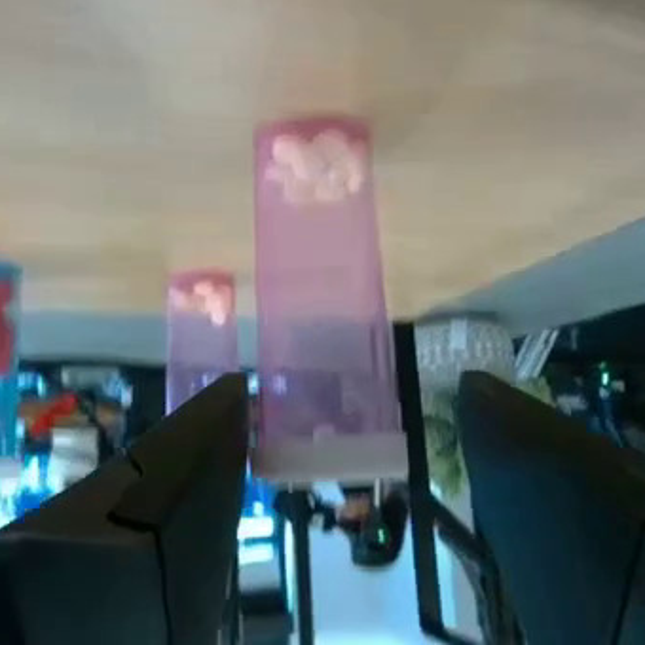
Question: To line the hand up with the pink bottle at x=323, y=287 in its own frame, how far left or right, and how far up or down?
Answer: 8 millimeters to the left and 20 millimeters up.

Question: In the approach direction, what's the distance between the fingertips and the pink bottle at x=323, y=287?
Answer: Approximately 7 millimeters.

